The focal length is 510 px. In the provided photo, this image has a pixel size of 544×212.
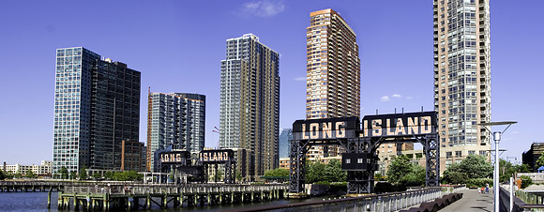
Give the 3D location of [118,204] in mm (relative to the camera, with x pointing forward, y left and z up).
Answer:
(74762, 22561, -14534)

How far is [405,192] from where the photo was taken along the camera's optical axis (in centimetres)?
4209

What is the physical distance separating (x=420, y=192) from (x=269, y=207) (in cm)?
3271

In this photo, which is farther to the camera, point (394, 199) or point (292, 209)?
point (394, 199)

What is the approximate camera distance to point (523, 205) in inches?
824

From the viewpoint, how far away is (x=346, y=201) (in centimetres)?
2736

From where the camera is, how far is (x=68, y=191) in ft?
249

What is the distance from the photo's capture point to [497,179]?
24908 mm

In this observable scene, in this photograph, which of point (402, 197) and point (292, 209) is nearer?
point (292, 209)

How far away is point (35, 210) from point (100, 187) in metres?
12.5

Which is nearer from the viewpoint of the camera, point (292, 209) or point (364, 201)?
point (292, 209)

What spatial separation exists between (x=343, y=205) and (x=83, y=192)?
5696 centimetres

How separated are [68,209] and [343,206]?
59744mm

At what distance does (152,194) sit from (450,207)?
160 feet

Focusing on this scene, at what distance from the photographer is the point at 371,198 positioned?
31.6 metres

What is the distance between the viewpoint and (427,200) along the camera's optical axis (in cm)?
5138

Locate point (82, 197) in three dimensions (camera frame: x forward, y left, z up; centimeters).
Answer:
(7419, 2773, -1333)

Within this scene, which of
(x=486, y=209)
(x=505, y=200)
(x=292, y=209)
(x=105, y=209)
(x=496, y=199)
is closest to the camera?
(x=292, y=209)

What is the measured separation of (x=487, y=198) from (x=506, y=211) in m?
31.7

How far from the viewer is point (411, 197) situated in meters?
44.2

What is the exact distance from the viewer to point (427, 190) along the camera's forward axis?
169 feet

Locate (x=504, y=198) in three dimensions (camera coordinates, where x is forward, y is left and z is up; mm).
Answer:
(38437, -17551, -6971)

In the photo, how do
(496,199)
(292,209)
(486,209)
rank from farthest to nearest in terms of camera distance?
(486,209) > (496,199) > (292,209)
